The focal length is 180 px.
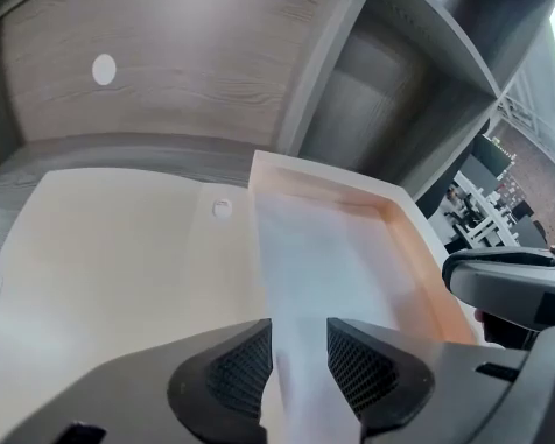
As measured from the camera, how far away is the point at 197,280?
0.464ft

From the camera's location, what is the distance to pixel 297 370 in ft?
0.36

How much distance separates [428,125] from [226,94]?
0.35m

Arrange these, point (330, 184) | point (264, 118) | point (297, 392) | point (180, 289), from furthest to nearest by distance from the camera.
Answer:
point (264, 118) → point (330, 184) → point (180, 289) → point (297, 392)

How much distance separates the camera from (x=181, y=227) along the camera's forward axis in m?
0.17

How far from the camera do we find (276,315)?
0.14m

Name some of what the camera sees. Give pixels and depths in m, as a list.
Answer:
- sheet (315, 270): 0.176 m

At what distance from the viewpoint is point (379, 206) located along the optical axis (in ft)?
0.75

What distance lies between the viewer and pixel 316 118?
11.20 inches

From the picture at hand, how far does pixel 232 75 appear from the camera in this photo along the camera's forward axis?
0.723 feet

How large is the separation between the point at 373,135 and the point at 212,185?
1.035ft

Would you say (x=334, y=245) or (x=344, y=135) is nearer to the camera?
(x=334, y=245)

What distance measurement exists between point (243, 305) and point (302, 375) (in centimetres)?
7.4

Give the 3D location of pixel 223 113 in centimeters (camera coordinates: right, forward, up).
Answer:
(-9.2, 26.5, 17.8)

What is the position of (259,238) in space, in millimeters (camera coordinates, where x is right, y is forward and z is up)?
(-19, 184, -17)

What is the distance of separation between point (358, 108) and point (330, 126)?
61 mm

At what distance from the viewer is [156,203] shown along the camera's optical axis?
17.3cm

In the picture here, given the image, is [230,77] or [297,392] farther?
[230,77]
